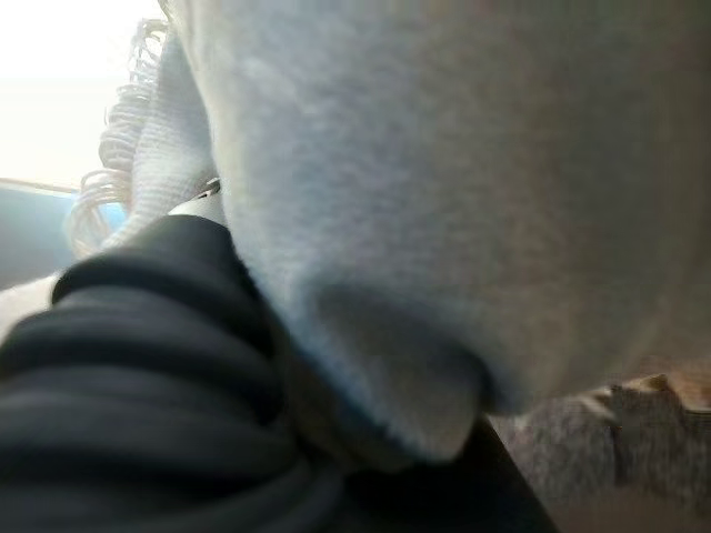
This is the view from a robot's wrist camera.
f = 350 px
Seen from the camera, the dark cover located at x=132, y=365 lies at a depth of 0.046 metres.
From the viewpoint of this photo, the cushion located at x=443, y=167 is 0.056 metres away.
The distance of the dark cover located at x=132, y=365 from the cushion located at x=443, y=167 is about 0.053 metres.
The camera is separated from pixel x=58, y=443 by 0.039 metres.
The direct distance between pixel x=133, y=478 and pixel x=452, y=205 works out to 0.057 metres.
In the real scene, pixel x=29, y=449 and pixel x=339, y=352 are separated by 0.040 metres, point to point.
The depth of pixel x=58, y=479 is 0.039 metres.
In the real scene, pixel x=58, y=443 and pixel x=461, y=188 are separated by 0.062 metres, point to point.
